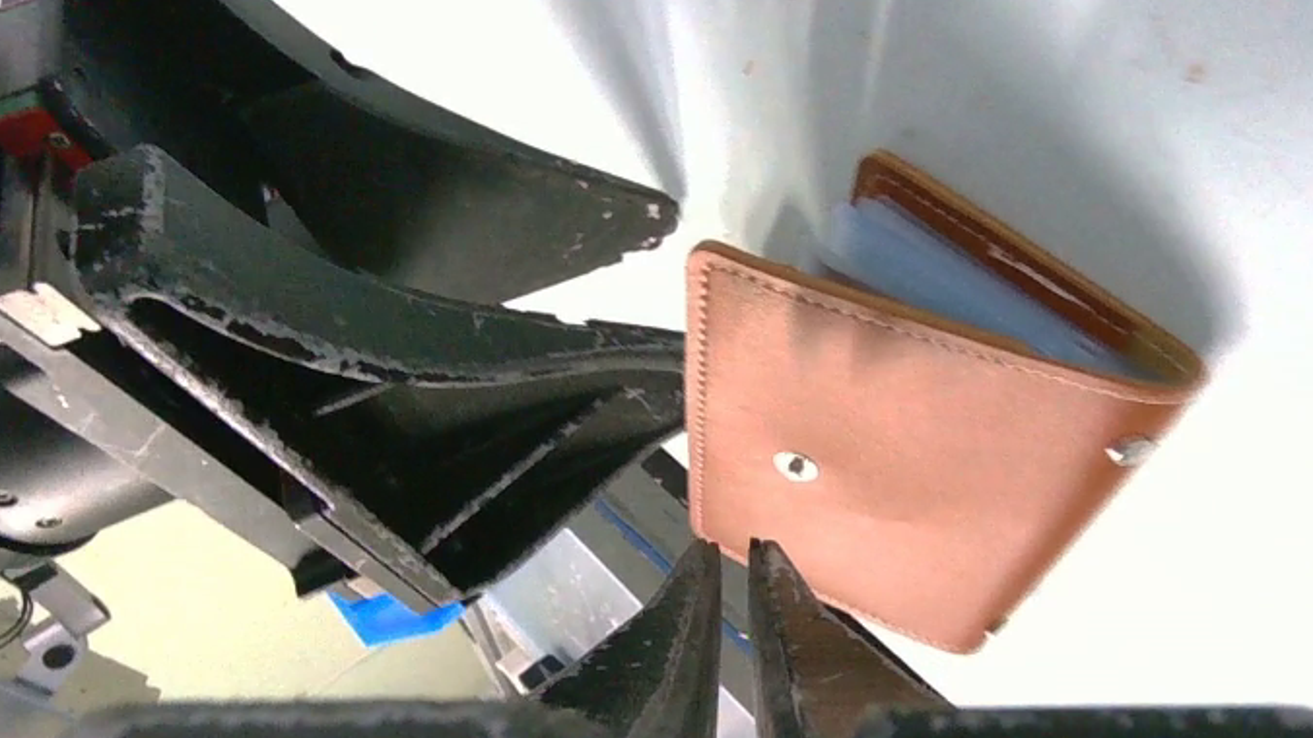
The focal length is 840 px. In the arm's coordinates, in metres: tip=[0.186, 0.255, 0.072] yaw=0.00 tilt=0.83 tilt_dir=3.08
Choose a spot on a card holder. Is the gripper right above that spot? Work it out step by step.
Card holder: at (915, 441)
Going straight down, the gripper lands at: (854, 461)
Gap right in the picture ≈ 0.010 m
Gap up in the picture ≈ 0.010 m
Picture right, in the arm's axes = (cos(yaw), sin(yaw)) = (cos(0.00), sin(0.00)) = (1.000, 0.000)
Picture up, in the arm's axes = (-sin(yaw), cos(yaw)) = (0.000, 1.000)
Move = gap right * picture right + gap up * picture up = 0.010 * (1.000, 0.000) + 0.010 * (0.000, 1.000) = (0.010, 0.010) m
Target = tip + move = (0.186, 0.255) + (0.010, 0.010) = (0.196, 0.265) m
Distance to move = sqrt(0.010^2 + 0.010^2) = 0.014 m
Lined up (within 0.02 m)? 0.014 < 0.02, so yes
